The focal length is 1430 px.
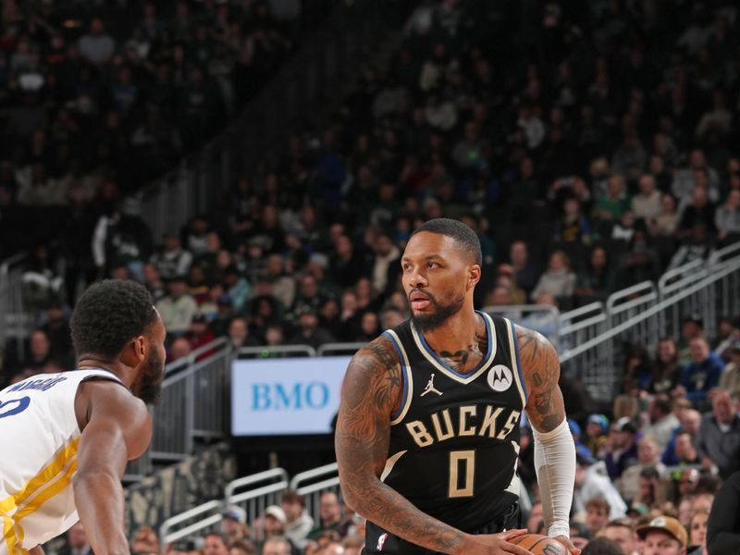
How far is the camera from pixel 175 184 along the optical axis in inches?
851

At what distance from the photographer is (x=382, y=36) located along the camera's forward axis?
24156 mm

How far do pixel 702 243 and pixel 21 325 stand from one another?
8.85m

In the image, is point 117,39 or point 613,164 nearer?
point 613,164

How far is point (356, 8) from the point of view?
2442 cm

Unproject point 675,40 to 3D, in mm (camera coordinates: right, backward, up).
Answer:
(4258, -19938, 3305)

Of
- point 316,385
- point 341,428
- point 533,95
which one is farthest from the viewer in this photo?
point 533,95

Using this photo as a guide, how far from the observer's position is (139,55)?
73.9 feet

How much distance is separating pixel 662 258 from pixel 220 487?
5679 mm

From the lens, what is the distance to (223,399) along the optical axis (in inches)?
660

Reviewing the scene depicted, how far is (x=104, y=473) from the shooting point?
4.15 metres

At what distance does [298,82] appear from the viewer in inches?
943

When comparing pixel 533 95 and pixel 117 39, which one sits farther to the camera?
pixel 117 39

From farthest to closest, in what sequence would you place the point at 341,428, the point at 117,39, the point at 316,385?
the point at 117,39, the point at 316,385, the point at 341,428

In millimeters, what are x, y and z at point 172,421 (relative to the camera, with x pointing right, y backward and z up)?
(-2272, -16469, -1655)

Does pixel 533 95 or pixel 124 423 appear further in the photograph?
pixel 533 95

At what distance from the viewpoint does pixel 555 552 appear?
16.8 feet

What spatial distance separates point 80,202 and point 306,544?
30.1ft

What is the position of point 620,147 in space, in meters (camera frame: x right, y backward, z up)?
(3.22, -18.42, 1.67)

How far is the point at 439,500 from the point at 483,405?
0.39m

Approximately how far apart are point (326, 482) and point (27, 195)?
9408mm

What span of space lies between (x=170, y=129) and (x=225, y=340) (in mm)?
6193

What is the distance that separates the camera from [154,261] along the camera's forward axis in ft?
63.2
